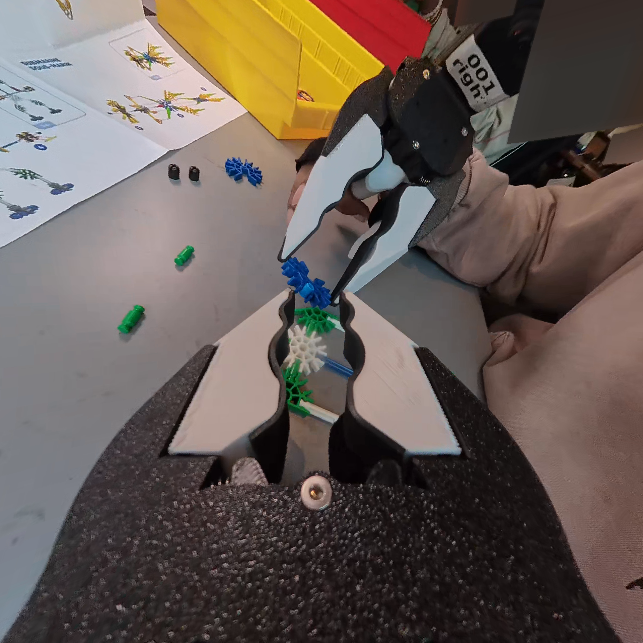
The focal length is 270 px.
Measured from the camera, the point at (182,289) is 0.185 meters away.
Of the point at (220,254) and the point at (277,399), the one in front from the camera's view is the point at (277,399).
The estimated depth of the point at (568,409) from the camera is 0.207 meters.
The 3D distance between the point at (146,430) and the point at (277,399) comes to 0.033 meters.
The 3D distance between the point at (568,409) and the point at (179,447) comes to 0.268 meters.
